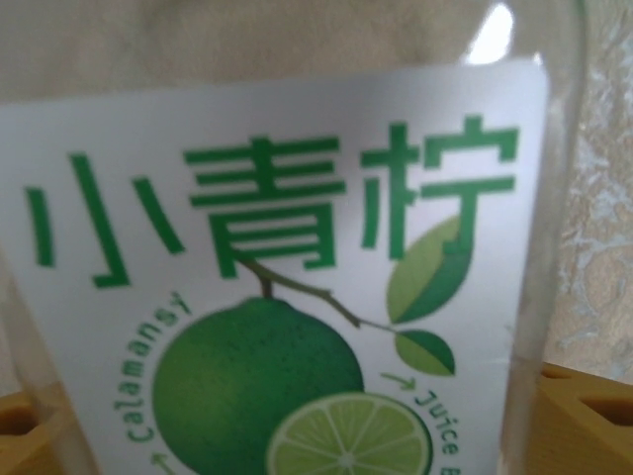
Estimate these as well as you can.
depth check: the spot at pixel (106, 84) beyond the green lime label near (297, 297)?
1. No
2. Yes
2
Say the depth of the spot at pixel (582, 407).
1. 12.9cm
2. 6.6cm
2
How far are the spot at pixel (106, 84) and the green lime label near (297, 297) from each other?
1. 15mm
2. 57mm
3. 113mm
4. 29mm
2
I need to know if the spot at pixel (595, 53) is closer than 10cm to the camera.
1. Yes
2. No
1
